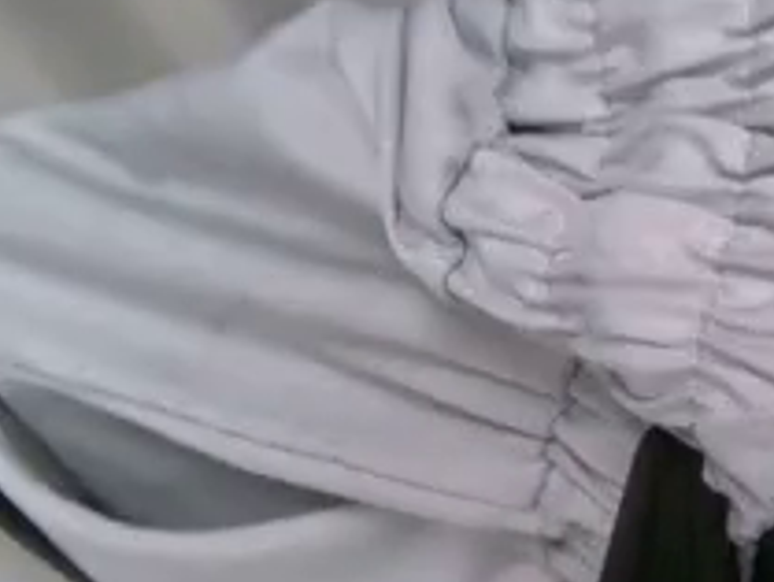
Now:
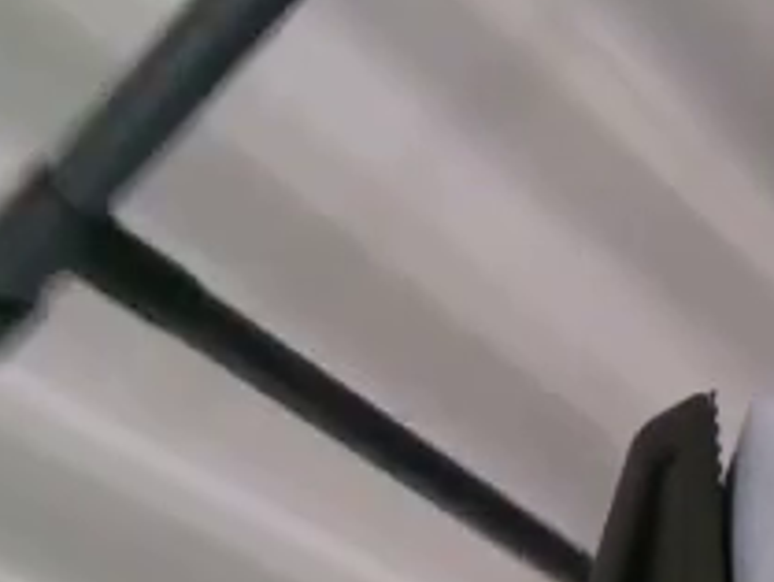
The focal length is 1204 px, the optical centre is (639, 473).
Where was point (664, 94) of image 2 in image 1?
[233, 34]
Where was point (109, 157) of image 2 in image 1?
out of view
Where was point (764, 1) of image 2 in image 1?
out of view
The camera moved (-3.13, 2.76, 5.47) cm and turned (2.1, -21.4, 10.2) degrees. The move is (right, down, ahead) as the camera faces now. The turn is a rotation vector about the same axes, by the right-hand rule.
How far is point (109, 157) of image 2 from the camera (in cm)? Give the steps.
In image 1: out of view, so can't triangulate
Estimated depth ~ 39.7 cm
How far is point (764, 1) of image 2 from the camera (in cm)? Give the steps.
In image 1: out of view, so can't triangulate
Estimated depth ~ 105.3 cm
